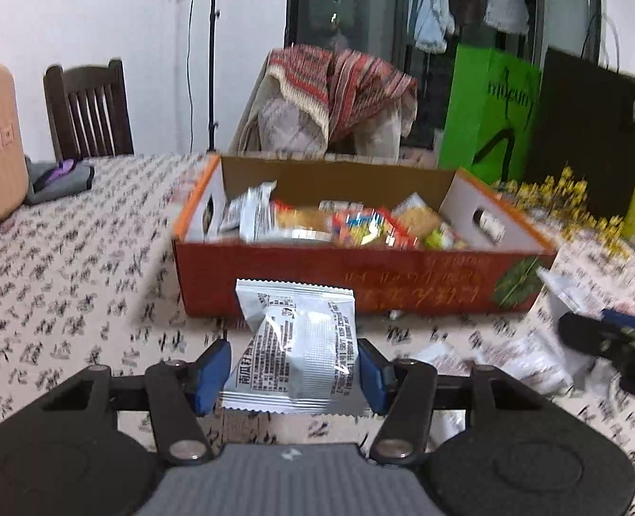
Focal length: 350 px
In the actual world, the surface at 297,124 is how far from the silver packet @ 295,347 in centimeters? 105.0 centimetres
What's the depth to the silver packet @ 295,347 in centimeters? 13.6 centimetres
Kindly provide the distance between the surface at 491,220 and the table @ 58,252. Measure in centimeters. 49.8 centimetres
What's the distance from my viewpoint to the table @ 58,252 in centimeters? 31.9 centimetres
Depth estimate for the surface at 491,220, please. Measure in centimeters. 37.8 centimetres
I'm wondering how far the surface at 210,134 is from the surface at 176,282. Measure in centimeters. 156.4 centimetres
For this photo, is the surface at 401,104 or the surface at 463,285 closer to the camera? the surface at 463,285
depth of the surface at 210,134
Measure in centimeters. 166.3 centimetres
